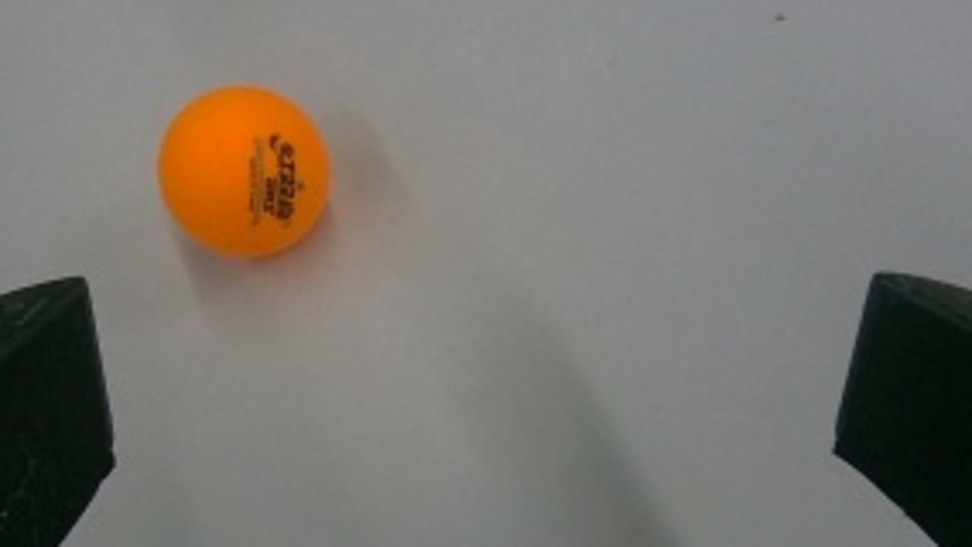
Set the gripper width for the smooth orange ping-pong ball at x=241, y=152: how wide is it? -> Around 37 mm across.
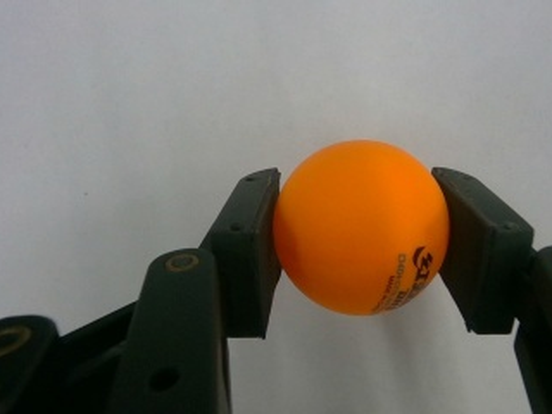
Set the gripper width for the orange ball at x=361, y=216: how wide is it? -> Around 42 mm across.
